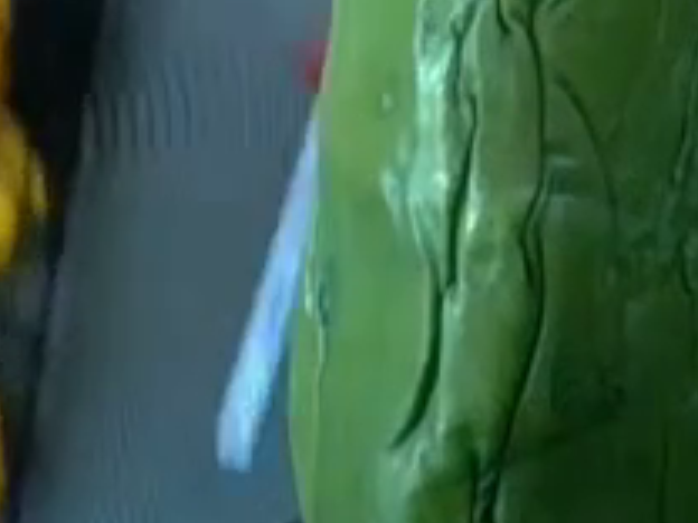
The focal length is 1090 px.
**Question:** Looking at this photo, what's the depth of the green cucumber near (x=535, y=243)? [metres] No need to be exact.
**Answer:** Looking through the camera, the green cucumber near (x=535, y=243) is about 0.07 m away.

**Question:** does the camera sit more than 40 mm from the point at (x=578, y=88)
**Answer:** yes

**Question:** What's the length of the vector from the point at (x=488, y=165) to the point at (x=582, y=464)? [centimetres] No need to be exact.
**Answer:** In the real scene, the point at (x=488, y=165) and the point at (x=582, y=464) are separated by 2 cm, point to point.

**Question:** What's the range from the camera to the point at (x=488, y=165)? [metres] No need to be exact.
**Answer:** The point at (x=488, y=165) has a depth from the camera of 0.07 m.

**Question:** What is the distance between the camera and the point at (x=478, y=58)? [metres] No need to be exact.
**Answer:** Along the camera's viewing axis, the point at (x=478, y=58) is 0.07 m out.

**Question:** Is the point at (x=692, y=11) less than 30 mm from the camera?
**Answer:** no

